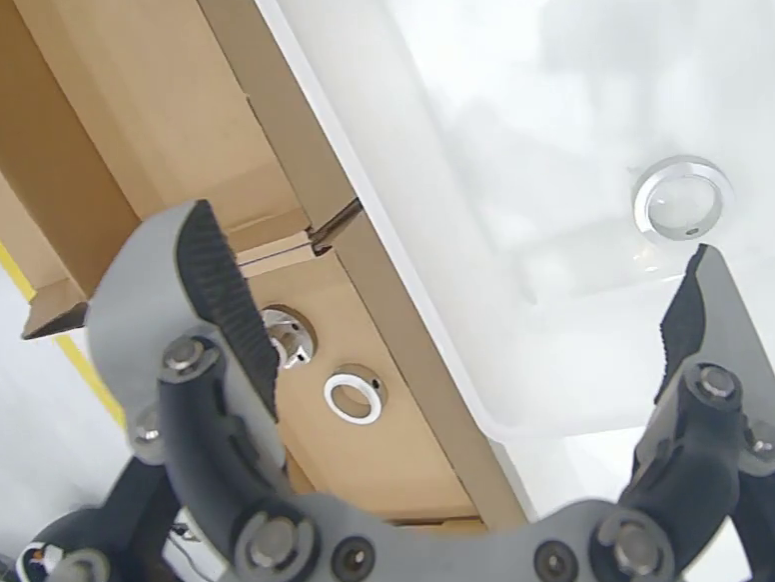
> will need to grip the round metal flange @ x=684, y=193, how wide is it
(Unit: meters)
0.049 meters
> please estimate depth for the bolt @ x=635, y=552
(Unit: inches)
2.2 inches
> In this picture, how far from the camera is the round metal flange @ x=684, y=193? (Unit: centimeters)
25.3 centimeters
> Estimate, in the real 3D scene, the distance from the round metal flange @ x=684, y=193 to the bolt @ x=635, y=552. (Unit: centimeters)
22.9 centimeters
